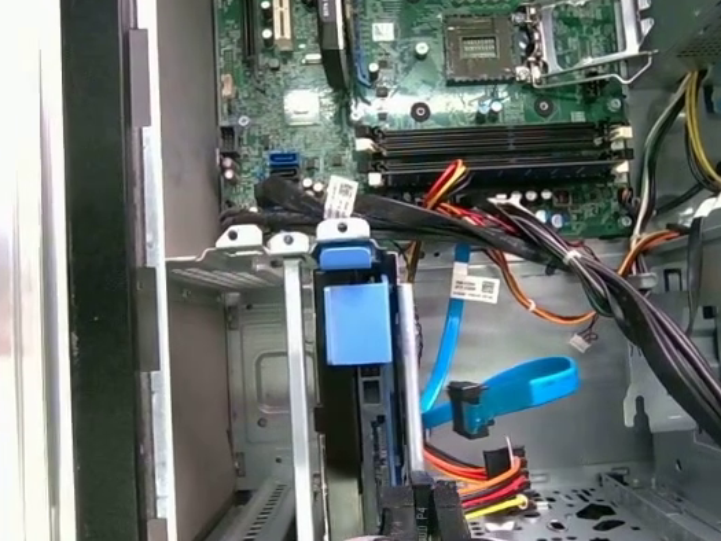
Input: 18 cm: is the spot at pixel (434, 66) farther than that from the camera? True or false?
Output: true
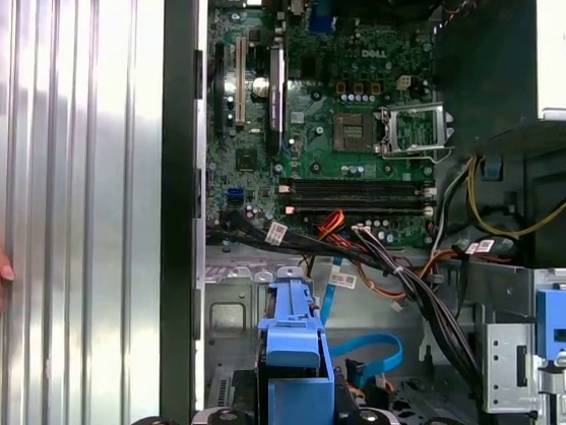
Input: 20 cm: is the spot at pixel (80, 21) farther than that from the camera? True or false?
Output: true
